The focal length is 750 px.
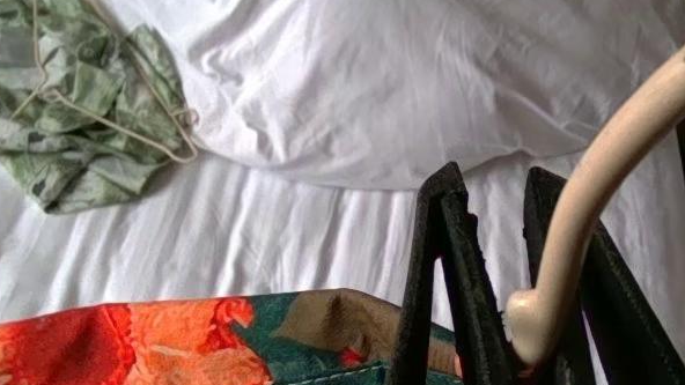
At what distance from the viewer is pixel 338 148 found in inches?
37.06

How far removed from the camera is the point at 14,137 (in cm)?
98.5

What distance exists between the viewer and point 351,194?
0.987 m

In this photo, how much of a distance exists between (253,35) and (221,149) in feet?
0.502

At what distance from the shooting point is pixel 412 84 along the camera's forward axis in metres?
0.901

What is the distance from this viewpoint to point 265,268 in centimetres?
91.3

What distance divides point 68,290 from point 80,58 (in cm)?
30.0

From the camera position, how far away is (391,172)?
95.9 centimetres

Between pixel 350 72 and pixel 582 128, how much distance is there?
32.0 centimetres

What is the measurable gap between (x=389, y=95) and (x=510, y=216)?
0.727ft

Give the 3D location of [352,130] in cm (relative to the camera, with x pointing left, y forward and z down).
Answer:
(-1.5, 92.9, -7.6)

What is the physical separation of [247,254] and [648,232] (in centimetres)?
51.6

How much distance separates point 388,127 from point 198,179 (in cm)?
25.8

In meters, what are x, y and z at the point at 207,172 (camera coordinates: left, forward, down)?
(0.171, 1.007, -0.025)

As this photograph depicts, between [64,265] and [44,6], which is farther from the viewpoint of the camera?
[44,6]

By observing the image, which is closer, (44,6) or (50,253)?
(50,253)

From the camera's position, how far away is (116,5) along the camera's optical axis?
3.368ft

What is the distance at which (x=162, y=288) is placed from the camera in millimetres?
893

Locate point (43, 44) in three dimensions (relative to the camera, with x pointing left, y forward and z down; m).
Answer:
(0.380, 1.033, -0.190)

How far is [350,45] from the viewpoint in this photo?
89.2 centimetres
